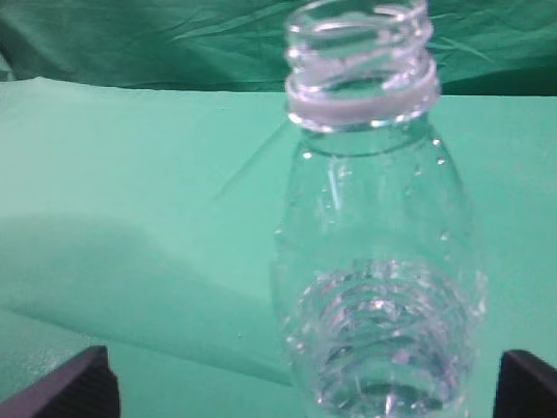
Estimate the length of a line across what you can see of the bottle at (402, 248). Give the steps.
True size ≈ 12.7 cm
Edges: (277, 248), (476, 248)
Size in pixels = 476 - 277 = 199 px
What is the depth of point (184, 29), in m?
0.60
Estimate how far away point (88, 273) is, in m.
0.36
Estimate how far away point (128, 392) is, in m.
0.27
